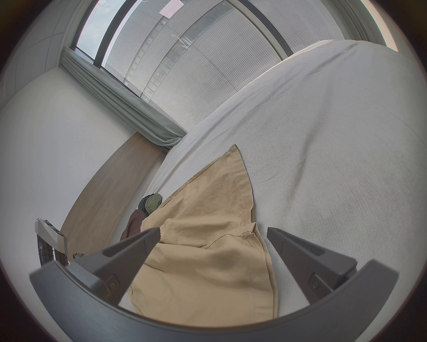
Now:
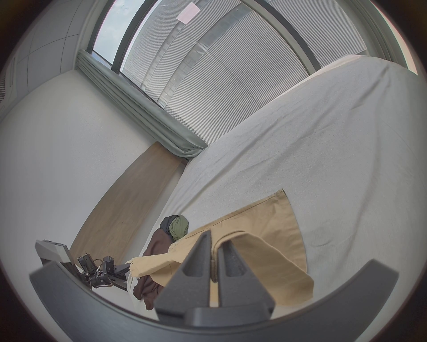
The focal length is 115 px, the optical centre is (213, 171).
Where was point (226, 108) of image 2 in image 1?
[203, 95]
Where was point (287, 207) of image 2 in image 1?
[236, 156]
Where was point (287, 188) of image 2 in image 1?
[240, 143]
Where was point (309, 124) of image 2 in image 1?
[267, 95]
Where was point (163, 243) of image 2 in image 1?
[139, 220]
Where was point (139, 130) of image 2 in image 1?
[120, 121]
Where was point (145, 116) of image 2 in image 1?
[125, 107]
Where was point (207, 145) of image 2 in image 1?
[186, 133]
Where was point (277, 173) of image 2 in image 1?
[234, 135]
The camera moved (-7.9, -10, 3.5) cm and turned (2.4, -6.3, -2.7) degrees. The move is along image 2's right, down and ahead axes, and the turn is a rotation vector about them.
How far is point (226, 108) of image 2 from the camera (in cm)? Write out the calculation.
Same point in image 1: (203, 95)
Lens distortion: too large to triangulate
Depth ≈ 103.8 cm
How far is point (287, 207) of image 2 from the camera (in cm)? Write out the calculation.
Same point in image 1: (236, 156)
Lens distortion: too large to triangulate
Depth ≈ 22.6 cm
